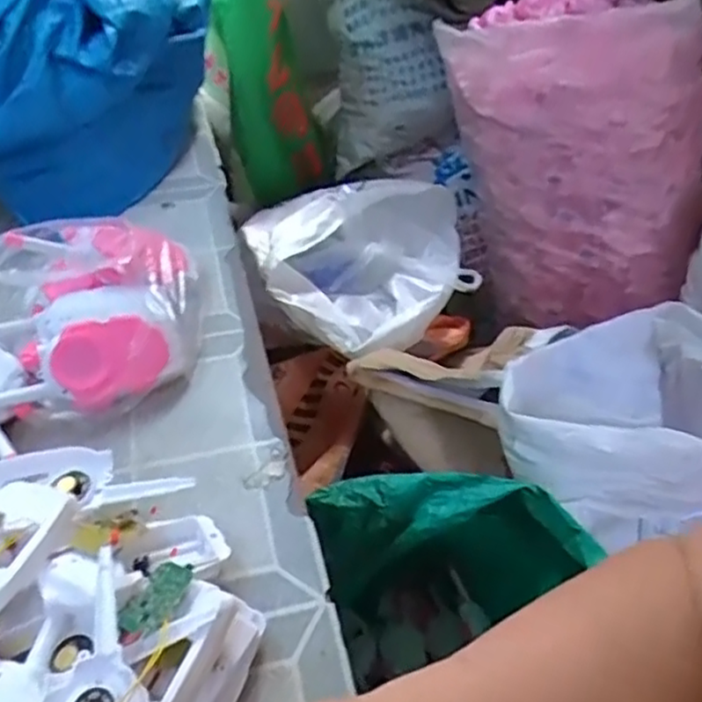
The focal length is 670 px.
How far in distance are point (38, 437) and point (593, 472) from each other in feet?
2.023

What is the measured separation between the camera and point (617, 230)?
1.074 meters

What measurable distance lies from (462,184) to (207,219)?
793mm

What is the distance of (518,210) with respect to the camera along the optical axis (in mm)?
1128

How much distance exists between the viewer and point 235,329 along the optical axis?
626mm

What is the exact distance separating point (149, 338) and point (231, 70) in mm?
733

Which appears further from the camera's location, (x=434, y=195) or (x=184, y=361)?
(x=434, y=195)

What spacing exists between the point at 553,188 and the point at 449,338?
29.2 centimetres

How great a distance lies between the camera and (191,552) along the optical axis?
1.462ft

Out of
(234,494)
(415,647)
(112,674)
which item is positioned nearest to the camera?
(112,674)

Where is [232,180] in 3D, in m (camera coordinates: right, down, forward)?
(-0.227, -0.326, 1.292)

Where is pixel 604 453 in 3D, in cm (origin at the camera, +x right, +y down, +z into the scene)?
(30.4, 12.3, 80.7)

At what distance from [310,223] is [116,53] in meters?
0.430

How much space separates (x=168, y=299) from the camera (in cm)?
58.9

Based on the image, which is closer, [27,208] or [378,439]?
[27,208]

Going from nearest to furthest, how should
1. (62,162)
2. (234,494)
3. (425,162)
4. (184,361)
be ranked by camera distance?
(234,494) → (184,361) → (62,162) → (425,162)

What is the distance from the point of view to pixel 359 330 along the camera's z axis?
1087 millimetres

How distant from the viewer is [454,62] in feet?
3.606

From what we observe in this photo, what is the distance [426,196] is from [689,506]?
0.653m

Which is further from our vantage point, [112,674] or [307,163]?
[307,163]

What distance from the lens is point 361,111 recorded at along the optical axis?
54.94 inches

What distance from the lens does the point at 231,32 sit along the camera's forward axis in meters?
1.070

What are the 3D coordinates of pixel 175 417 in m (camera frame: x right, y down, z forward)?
(-0.141, 0.053, 0.542)
